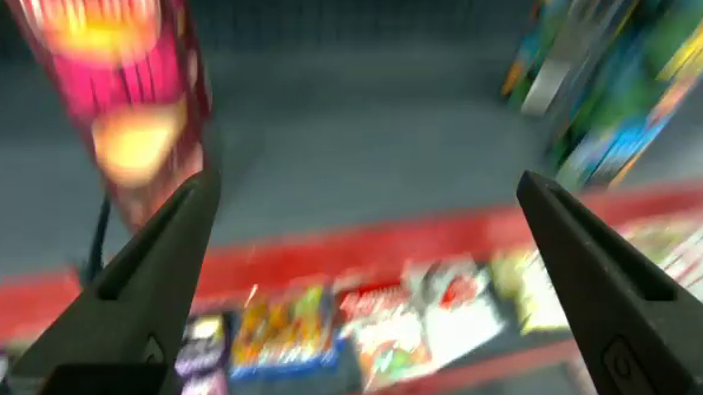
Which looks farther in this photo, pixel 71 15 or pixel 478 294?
pixel 478 294

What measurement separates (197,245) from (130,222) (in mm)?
171

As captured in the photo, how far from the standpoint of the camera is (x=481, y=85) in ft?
1.48

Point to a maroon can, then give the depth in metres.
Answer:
(131, 87), 0.185 metres

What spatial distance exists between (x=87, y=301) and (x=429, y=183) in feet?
0.91

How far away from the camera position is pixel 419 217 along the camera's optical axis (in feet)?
0.97

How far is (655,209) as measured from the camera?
35.0cm

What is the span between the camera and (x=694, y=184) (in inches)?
13.91

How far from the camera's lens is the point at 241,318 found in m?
0.62

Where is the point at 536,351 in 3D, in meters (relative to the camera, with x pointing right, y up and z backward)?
(0.326, -0.273, -0.682)

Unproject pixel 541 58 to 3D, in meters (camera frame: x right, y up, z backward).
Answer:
(0.186, 0.136, -0.379)

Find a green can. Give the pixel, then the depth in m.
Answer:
(615, 76), 0.292 m

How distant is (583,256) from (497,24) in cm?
53.2

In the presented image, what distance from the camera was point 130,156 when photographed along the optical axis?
0.677ft

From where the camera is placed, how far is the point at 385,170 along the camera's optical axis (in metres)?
0.33

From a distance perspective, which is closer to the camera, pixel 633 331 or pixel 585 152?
pixel 633 331

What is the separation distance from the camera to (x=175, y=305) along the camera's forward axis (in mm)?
92

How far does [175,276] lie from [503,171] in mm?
310

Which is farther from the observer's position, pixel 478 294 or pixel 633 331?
pixel 478 294
